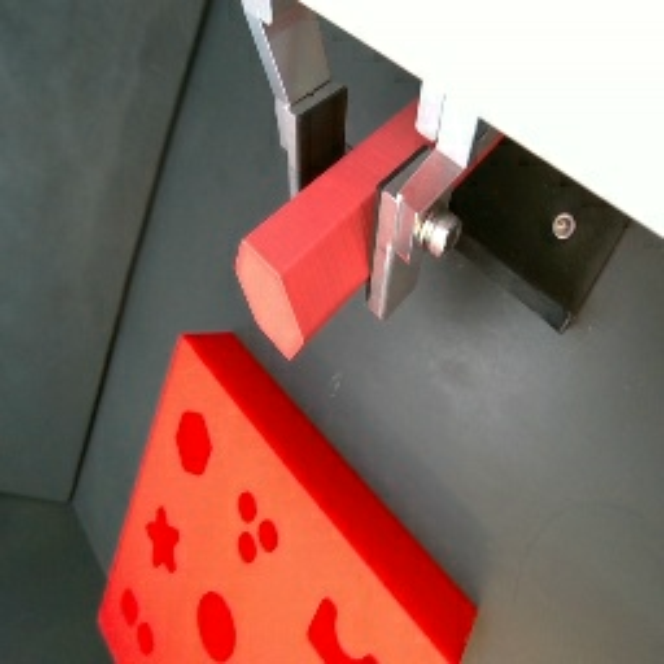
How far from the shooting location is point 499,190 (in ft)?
0.706

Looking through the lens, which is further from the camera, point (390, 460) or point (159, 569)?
point (159, 569)

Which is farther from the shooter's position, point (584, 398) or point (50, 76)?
point (50, 76)

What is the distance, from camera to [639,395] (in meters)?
0.191

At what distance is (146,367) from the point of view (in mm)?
394

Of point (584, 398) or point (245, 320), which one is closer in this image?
point (584, 398)

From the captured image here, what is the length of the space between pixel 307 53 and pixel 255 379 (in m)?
0.197

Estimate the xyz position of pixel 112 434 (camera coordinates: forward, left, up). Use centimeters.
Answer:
(43.0, 22.5, -8.0)

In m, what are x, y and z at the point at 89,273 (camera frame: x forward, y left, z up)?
(0.390, 0.227, 0.044)

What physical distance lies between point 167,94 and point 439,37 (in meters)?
0.337

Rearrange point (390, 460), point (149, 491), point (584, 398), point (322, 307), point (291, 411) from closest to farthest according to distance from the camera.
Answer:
1. point (322, 307)
2. point (584, 398)
3. point (390, 460)
4. point (291, 411)
5. point (149, 491)

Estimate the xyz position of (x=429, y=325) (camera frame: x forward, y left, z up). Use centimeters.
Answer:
(24.5, -6.3, 0.4)

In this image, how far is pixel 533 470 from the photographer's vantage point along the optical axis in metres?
0.216

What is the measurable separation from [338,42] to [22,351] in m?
0.375

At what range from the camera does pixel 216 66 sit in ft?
1.102

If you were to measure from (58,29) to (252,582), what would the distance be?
1.144 ft

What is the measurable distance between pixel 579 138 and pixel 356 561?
0.632 feet

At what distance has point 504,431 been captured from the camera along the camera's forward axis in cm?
22.3

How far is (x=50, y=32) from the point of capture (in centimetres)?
32.0

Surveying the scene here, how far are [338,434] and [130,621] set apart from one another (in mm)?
222

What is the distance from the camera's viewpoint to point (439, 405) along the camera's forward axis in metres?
0.243

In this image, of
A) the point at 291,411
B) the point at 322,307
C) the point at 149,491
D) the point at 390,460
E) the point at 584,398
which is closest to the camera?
the point at 322,307

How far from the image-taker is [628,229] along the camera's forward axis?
0.192 meters
